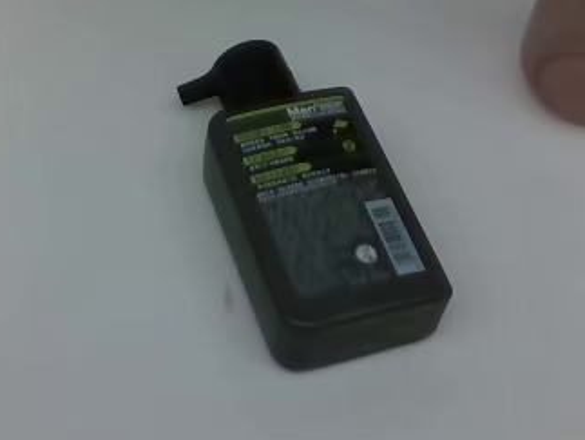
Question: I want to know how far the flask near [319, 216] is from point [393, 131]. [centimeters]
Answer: 9.3

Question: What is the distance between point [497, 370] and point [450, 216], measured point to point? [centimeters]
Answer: 7.0

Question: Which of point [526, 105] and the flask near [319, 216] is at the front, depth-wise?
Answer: flask near [319, 216]

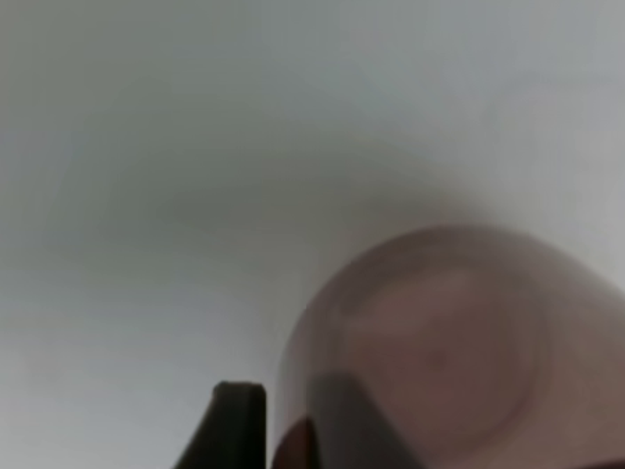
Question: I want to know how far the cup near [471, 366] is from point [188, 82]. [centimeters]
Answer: 6.9

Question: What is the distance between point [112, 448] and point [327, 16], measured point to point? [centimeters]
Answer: 8.1

